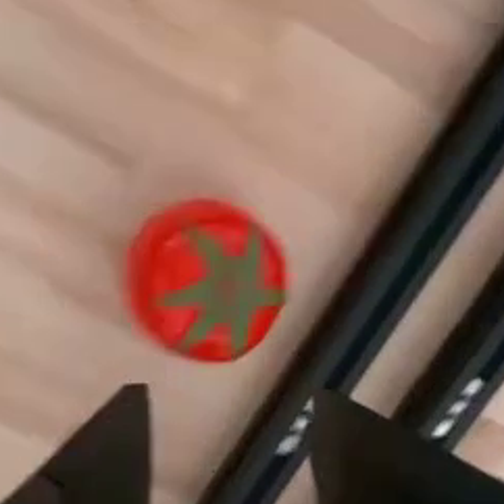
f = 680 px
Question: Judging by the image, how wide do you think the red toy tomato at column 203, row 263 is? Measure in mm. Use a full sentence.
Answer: The width across the red toy tomato at column 203, row 263 works out to 53 mm.

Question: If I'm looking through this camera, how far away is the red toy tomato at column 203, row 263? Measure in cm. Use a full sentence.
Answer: The z-distance from the camera to the red toy tomato at column 203, row 263 is 21.2 cm.

